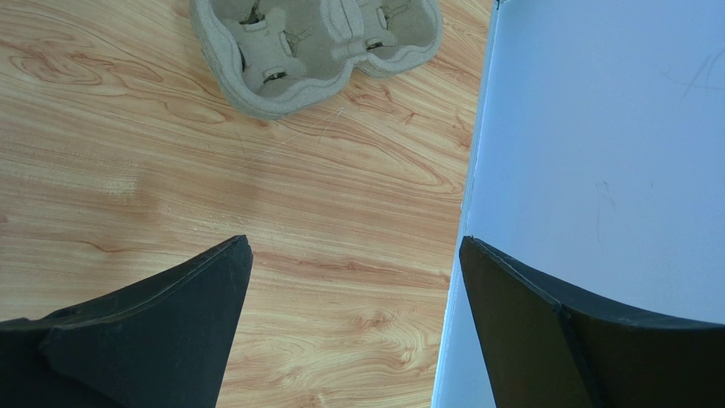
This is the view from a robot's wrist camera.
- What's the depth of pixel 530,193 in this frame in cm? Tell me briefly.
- Pixel 530,193 has a depth from the camera of 45.8 cm.
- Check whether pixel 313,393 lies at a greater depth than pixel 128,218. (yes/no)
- Yes
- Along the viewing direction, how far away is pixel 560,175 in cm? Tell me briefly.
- Measured from the camera, pixel 560,175 is 43.3 cm away.
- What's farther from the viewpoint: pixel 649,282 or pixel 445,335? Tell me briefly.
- As for pixel 649,282 and pixel 445,335, the farther away is pixel 445,335.
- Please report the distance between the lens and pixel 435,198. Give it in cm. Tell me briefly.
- In this image, the depth of pixel 435,198 is roughly 43.2 cm.
